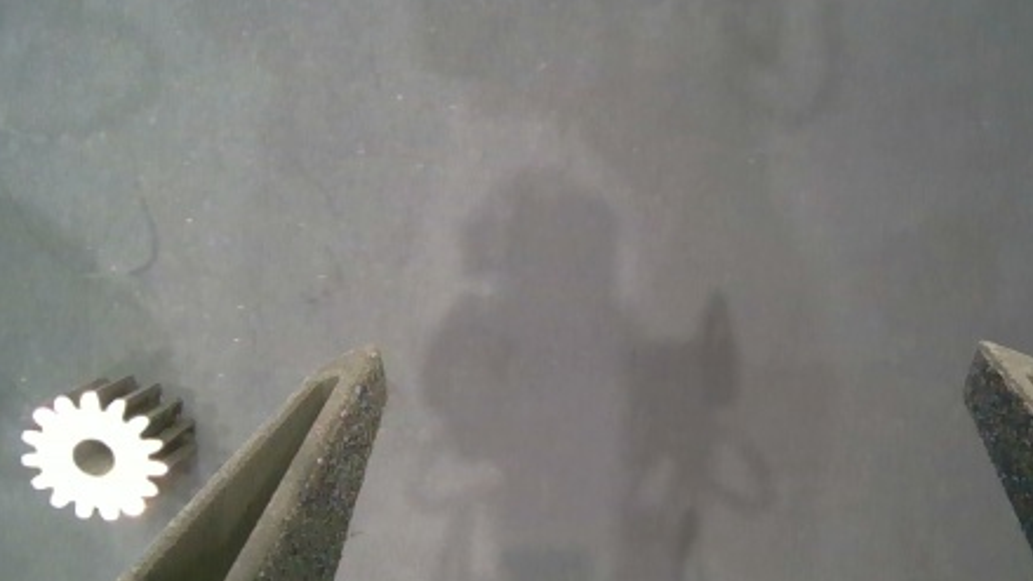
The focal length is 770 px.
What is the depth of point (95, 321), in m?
0.303
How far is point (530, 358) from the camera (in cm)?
32.5
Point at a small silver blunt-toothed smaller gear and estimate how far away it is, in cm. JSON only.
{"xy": [111, 436], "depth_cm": 28.5}
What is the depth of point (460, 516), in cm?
34.1
